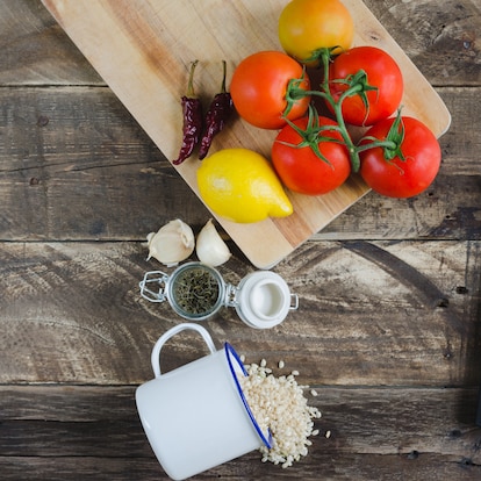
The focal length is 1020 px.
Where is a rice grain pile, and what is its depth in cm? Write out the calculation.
Position in the image: (280, 413)
Edges: (260, 361), (299, 459)
Apparent size = √((299 − 260)² + (459 − 361)²) = 105 px
Actual size ≈ 8.9 cm
Depth = focal length × actual size / apparent size = 1020 × 8.9 / 105 = 86.5 cm
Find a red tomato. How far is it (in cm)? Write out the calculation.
Position in the image: (404, 165)
Edges: (367, 184), (433, 135)
Apparent size = √((433 − 367)² + (184 − 135)²) = 82 px
Actual size ≈ 6.6 cm
Depth = focal length × actual size / apparent size = 1020 × 6.6 / 82 = 82.1 cm
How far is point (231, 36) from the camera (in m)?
0.861
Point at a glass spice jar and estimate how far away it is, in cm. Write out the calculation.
Position in the image: (217, 294)
Edges: (140, 284), (298, 303)
Apparent size = √((298 − 140)² + (303 − 284)²) = 159 px
Actual size ≈ 13.6 cm
Depth = focal length × actual size / apparent size = 1020 × 13.6 / 159 = 87.2 cm
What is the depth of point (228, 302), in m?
0.875
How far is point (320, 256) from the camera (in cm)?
90.0
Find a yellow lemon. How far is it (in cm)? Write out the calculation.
Position in the image: (242, 186)
Edges: (200, 166), (292, 210)
Apparent size = √((292 − 200)² + (210 − 166)²) = 102 px
Actual size ≈ 8.2 cm
Depth = focal length × actual size / apparent size = 1020 × 8.2 / 102 = 82.0 cm
